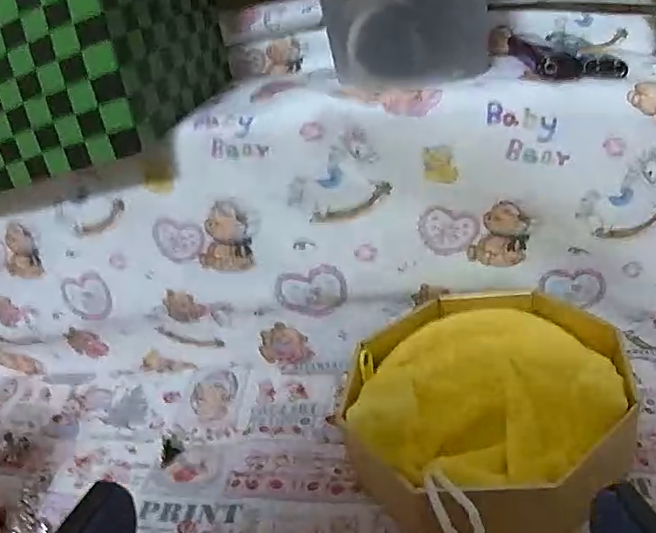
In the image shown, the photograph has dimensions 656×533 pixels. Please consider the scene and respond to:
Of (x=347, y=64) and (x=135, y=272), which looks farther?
(x=135, y=272)

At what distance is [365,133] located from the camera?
22.7 centimetres

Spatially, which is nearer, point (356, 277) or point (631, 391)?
point (631, 391)

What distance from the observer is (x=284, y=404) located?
268 millimetres

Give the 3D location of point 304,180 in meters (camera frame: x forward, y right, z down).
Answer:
(0.242, -0.011, -0.039)

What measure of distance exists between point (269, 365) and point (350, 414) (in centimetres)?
10.7

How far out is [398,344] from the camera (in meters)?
0.248

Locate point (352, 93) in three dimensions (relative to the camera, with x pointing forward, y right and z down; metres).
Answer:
(0.231, 0.010, -0.077)

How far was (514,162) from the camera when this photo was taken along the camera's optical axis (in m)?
0.216

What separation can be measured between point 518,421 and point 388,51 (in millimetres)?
172

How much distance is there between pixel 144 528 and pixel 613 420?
0.666 ft

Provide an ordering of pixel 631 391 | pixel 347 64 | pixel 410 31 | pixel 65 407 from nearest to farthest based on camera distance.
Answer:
pixel 631 391, pixel 410 31, pixel 347 64, pixel 65 407

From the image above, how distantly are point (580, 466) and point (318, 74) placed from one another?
9.18 inches

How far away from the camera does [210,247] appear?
263 millimetres

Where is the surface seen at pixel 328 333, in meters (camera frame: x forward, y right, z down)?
(0.285, 0.000, 0.035)

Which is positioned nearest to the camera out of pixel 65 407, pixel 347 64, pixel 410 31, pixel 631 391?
pixel 631 391

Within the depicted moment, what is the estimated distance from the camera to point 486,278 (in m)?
0.256

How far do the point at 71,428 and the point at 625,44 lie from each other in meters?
0.400

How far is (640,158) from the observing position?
0.204 metres

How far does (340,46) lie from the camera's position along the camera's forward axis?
24.0 cm

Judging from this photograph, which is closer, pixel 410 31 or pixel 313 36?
pixel 410 31

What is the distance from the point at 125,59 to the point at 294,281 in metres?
0.133

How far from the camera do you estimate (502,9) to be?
11.33 inches
